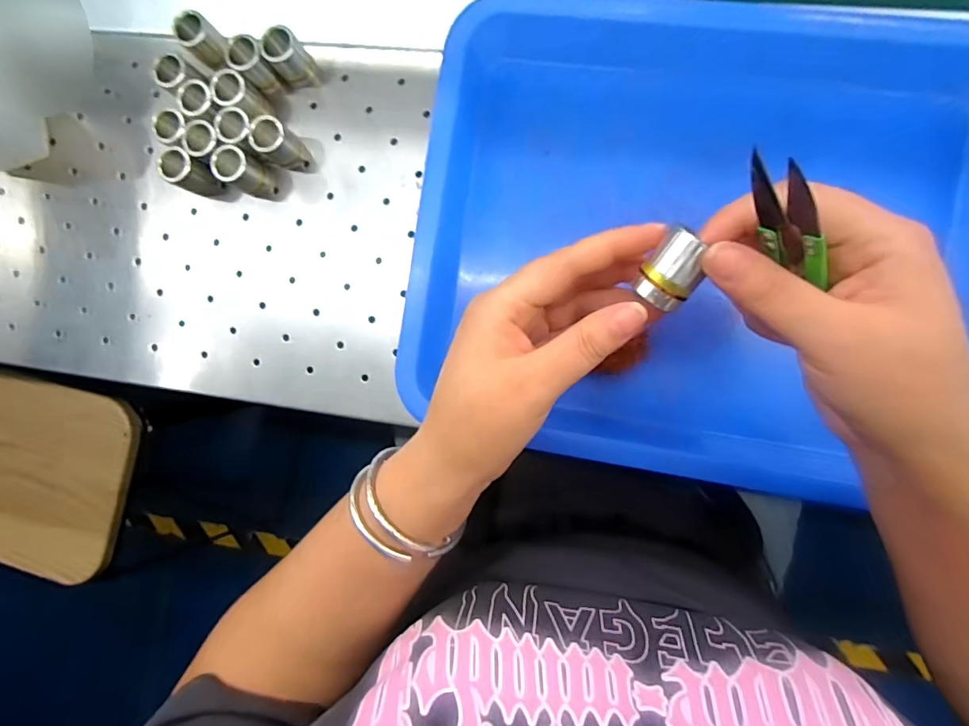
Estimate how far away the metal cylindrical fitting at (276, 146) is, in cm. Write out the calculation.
Endpoints: (251, 122), (305, 170)
Actual size ≈ 4.7 cm
Size in the image = sqrt((305 - 251)^2 + (170 - 122)^2) = 72 px
Focal length ≈ 490 px
Distance = focal length * actual size / size in the image = 490 * 4.7 / 72 = 32.0 cm
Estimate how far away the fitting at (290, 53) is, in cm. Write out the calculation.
Endpoints: (267, 29), (315, 85)
Actual size ≈ 4.7 cm
Size in the image = sqrt((315 - 267)^2 + (85 - 29)^2) = 74 px
Distance = focal length * actual size / size in the image = 490 * 4.7 / 74 = 31.1 cm
